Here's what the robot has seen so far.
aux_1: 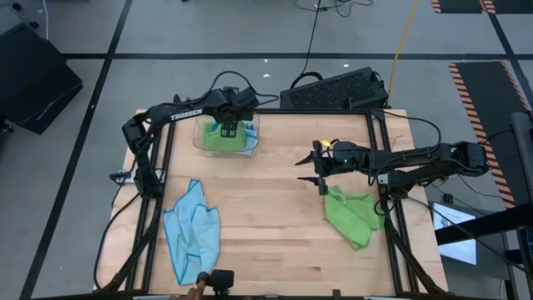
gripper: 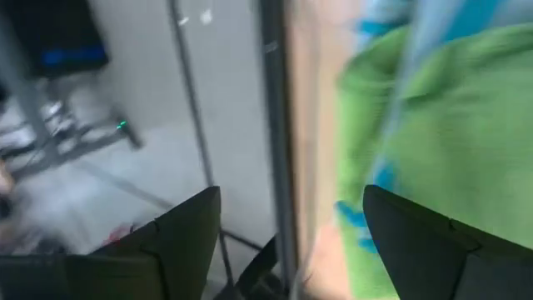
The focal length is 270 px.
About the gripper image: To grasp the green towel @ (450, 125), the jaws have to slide right.
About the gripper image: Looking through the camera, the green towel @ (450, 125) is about 12.6 cm away.
